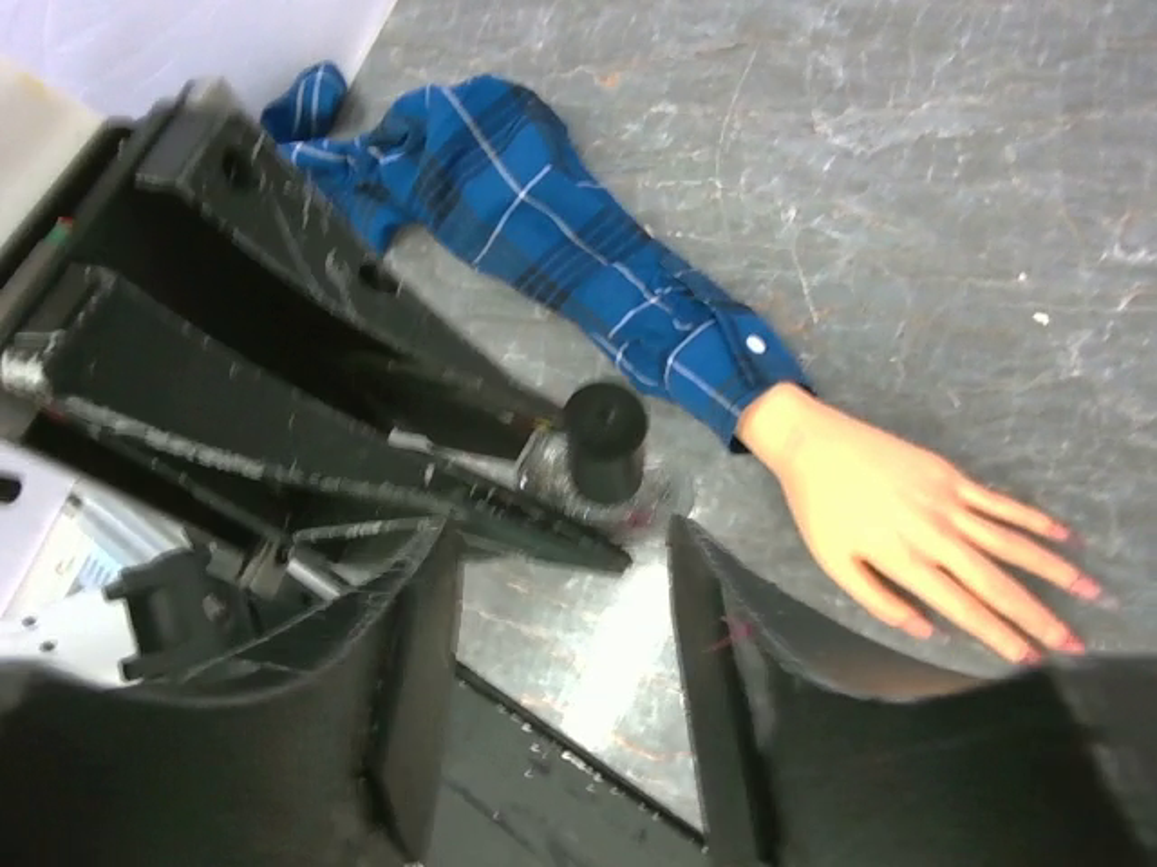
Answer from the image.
Ignore everything else; how wide is the black cylindrical cap seen at 604,414? [centimetres]
approx. 1.3 centimetres
Need to know the nearer one: the black cylindrical cap seen at 604,414 or the blue plaid sleeve seen at 472,161.
the black cylindrical cap
